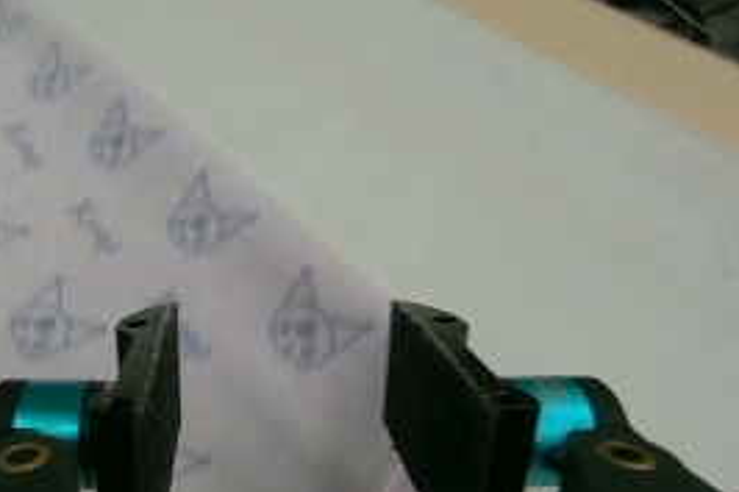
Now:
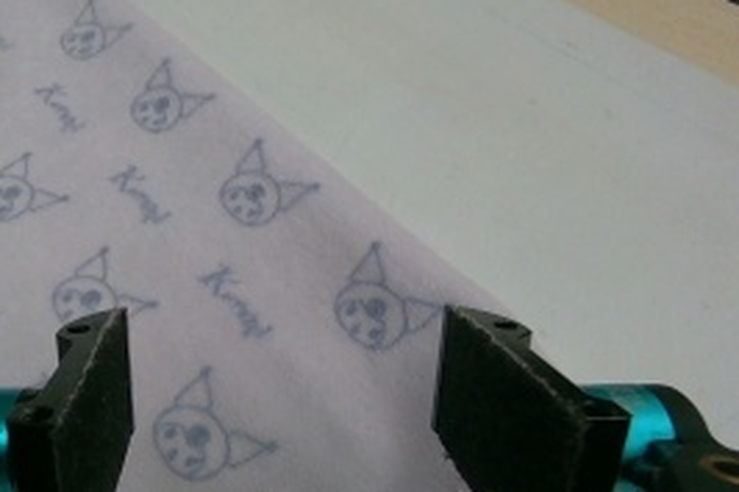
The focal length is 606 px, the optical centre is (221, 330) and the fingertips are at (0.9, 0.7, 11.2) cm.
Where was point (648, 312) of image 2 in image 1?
[565, 326]
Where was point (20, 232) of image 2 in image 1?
out of view
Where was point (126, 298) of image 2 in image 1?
[78, 324]
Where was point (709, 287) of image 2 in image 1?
[624, 301]
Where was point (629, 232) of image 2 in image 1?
[550, 251]
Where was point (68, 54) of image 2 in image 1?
[32, 94]
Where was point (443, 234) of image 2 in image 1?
[371, 258]
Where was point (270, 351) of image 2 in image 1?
[209, 371]
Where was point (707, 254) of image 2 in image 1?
[622, 271]
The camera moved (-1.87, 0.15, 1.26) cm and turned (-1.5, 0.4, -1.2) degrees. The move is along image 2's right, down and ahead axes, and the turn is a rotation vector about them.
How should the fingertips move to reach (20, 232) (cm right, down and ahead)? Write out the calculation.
In image 1: out of view, so can't triangulate
Depth by eye ≈ 19.5 cm
Right of the camera = (x - centre x) × depth / focal length = (20 - 221) × 19.5 / 606 = -6.5 cm
Down from the camera = (y - centre y) × depth / focal length = (232 - 330) × 19.5 / 606 = -3.2 cm
From the fingertips = (right, down, depth) - fingertips = (-6.5, -3.2, 19.5) - (0.9, 0.7, 11.2) = (-7.4, -3.9, 8.3) cm
Between the fingers? no
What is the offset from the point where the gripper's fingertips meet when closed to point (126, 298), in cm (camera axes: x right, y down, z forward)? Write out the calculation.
In image 1: (78, 324)
Lens distortion: small
With the camera's turn undone = (78, 324) rotated by (1.5, -0.4, 1.2) degrees = (74, 305)
Parallax in x = 74 - 126 = -52 px
Pixels from centre = 74 - 221 = -147 px
Depth = (focal length × move right - pixels from centre × move ahead) / parallax = (606 × (-1.87) - (-147) × 1.26) / (-52) = (-1133.22 - (-185.22)) / (-52) = -948 / (-52) = 18.2 cm
Right of the camera = (x - centre x) × depth / focal length = (126 - 221) × 18.2 / 606 = -2.9 cm
Down from the camera = (y - centre y) × depth / focal length = (298 - 330) × 18.2 / 606 = -1.0 cm
From the fingertips = (right, down, depth) - fingertips = (-2.9, -1.0, 18.2) - (0.9, 0.7, 11.2) = (-3.8, -1.7, 7.0) cm
Between the fingers? no
